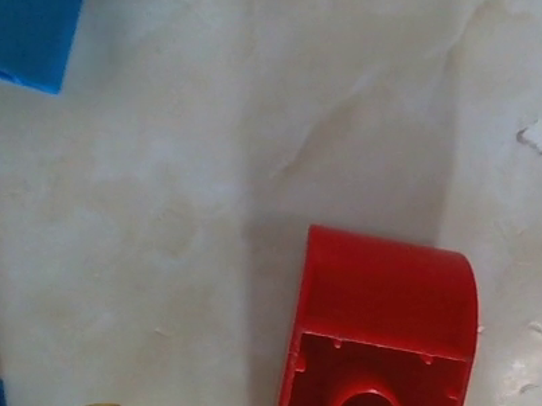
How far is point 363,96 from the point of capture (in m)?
0.110

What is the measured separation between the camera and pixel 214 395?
0.112 meters

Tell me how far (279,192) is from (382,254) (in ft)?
0.086

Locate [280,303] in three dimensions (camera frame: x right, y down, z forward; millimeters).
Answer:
(2, 21, 111)

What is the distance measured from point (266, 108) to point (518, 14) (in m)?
0.056

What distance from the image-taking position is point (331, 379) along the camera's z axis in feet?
0.304

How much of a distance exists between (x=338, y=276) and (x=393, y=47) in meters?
0.050

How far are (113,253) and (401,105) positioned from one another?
67mm

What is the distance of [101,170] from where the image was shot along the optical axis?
11.3cm

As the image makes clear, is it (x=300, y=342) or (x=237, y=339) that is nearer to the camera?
(x=300, y=342)

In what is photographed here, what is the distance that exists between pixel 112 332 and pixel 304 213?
0.157 feet

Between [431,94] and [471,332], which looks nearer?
[471,332]

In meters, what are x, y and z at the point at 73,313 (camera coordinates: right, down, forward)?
(-0.041, 0.023, 0.113)

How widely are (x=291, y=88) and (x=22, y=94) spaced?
55 millimetres

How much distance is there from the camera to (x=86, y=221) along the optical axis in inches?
4.44

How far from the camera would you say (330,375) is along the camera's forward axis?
0.093 meters

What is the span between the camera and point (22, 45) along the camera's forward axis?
97 mm

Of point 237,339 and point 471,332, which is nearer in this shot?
point 471,332

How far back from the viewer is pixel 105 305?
11.3 cm

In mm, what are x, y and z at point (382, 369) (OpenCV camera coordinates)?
(20, 30, 92)

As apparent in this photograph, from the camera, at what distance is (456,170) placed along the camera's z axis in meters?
0.110
